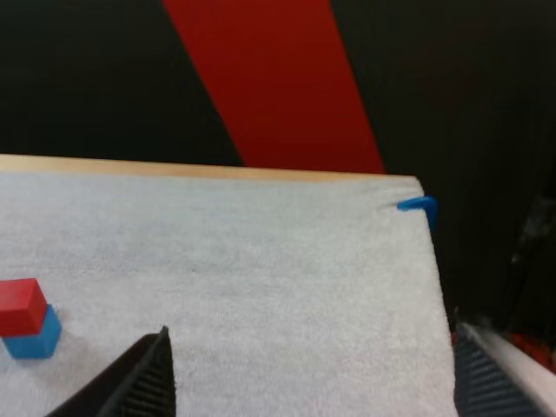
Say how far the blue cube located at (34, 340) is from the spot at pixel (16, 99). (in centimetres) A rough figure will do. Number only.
77
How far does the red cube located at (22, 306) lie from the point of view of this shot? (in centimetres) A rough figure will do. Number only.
49
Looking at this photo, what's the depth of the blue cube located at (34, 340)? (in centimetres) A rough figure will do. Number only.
52
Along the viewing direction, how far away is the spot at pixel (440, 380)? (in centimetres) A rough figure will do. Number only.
53
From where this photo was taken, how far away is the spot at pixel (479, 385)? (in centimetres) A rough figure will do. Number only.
10
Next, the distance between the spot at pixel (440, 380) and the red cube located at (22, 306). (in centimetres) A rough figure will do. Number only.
41
